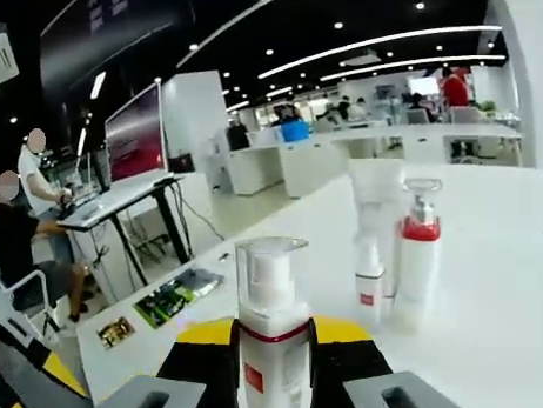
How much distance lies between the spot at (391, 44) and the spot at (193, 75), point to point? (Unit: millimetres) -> About 4285 millimetres.
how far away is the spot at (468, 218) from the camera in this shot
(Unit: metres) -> Around 0.426 metres.
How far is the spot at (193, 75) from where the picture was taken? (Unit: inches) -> 163.6 inches, roughly.
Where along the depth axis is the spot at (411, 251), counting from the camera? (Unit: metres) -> Looks like 0.192 metres.
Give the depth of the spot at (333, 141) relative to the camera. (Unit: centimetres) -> It's about 269.1 centimetres away.
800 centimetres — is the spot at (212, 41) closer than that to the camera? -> Yes
